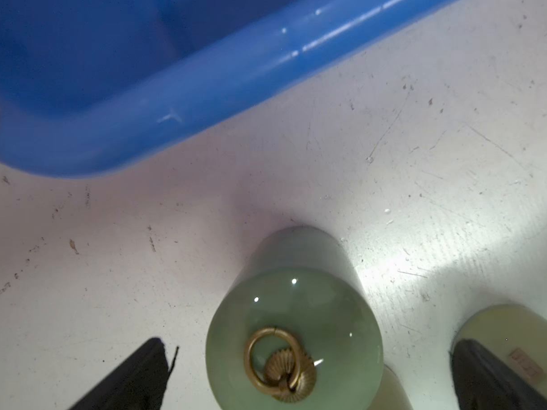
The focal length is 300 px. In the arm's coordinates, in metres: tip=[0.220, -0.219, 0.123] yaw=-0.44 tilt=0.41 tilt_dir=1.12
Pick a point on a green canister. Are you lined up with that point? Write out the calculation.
Green canister: pixel (293, 342)
Going straight down, the gripper lands at: (309, 313)
Offset right in the image ~ -0.006 m
Offset up in the image ~ -0.008 m
Image right, in the arm's axes = (cos(yaw), sin(yaw)) = (cos(-0.44), sin(-0.44)) = (0.905, -0.426)
Image up, in the arm's axes = (-sin(yaw), cos(yaw)) = (0.426, 0.905)
Move = offset right * image right + offset up * image up = -0.006 * (0.905, -0.426) + (-0.008) * (0.426, 0.905) = (-0.009, -0.005) m
New position = tip + move = (0.220, -0.219) + (-0.009, -0.005) = (0.211, -0.224) m
Length of the move = sqrt((-0.009)**2 + (-0.005)**2) = 0.010 m
Lined up (within 0.02 m)? 0.010 < 0.02, so yes
